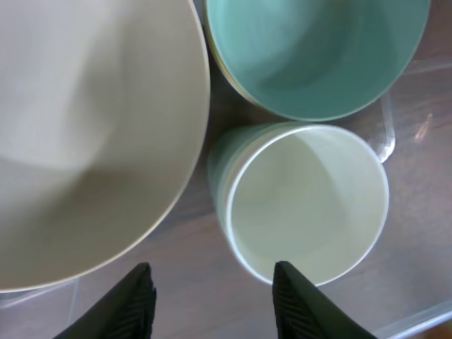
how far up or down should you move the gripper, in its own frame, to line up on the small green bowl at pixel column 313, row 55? Up: 0.05 m.
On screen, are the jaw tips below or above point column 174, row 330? Above.
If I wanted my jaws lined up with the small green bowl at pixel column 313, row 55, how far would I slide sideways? Right: 0.06 m.
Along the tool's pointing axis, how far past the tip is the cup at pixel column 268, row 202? Approx. 0.13 m.
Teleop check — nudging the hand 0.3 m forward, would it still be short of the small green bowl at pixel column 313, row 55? Nope.
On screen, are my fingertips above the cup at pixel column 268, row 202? Nope.
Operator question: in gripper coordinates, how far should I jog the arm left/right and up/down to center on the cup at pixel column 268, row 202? Right: 0.04 m / down: 0.05 m.
